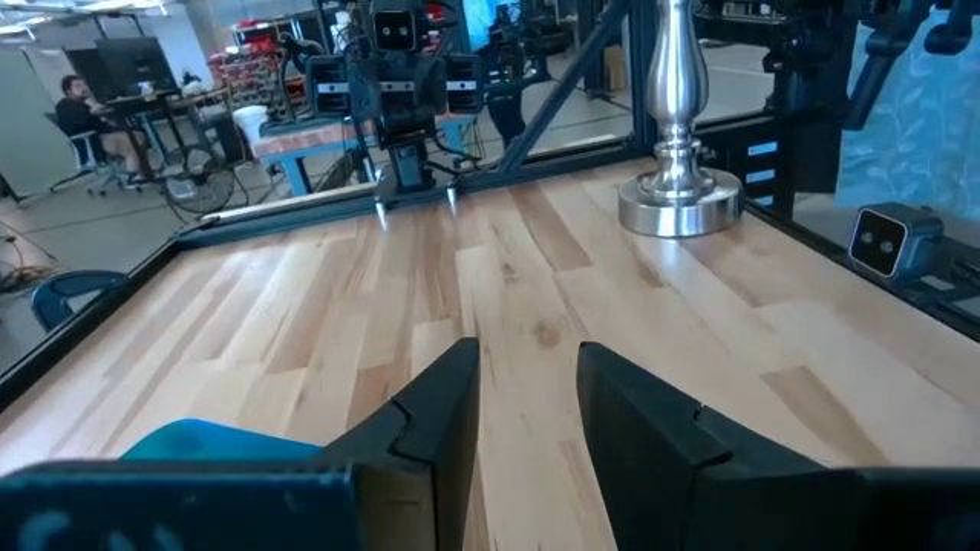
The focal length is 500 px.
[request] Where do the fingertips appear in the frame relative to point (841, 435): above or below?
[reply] The fingertips appear above point (841, 435) in the frame.
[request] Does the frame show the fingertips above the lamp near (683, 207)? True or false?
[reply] False.
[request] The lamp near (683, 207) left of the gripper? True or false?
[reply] false
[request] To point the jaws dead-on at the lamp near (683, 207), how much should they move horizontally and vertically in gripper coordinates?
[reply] It's 182 millimetres to the right and 47 millimetres down.
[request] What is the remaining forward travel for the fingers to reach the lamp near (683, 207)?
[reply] Something like 404 millimetres.
